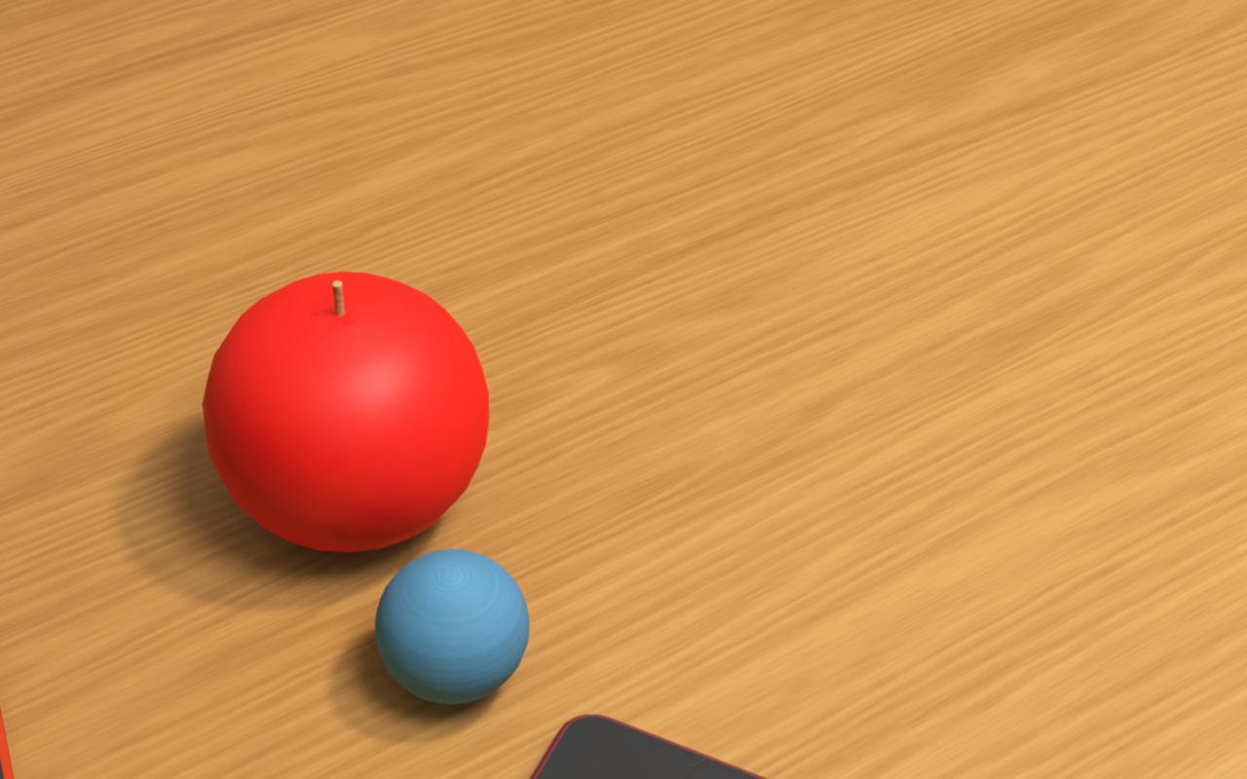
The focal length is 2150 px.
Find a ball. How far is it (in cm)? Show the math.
Location: (452, 626)
Opposite edges: (452, 549), (452, 703)
Apparent size = 703 - 549 = 154 px
True size ~ 3.9 cm
Depth = focal length * true size / apparent size = 2150 * 3.9 / 154 = 54.4 cm
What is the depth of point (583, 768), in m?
0.537
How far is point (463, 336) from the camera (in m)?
0.582
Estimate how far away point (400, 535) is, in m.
0.576
